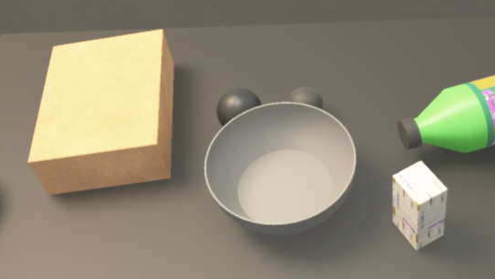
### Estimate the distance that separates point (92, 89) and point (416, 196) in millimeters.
373 mm

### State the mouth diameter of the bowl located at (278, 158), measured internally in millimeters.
144 mm

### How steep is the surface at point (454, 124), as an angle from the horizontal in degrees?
51°

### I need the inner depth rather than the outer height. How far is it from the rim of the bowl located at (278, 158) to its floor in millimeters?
47 mm

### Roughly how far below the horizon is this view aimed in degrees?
50°

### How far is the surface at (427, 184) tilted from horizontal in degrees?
0°

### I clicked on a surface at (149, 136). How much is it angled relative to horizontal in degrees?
0°

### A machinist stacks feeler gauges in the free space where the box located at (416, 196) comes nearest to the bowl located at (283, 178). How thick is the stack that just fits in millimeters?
38 mm

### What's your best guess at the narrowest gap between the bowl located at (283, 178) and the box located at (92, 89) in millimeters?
52 mm

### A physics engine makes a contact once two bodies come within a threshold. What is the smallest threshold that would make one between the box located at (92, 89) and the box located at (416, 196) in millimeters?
236 mm

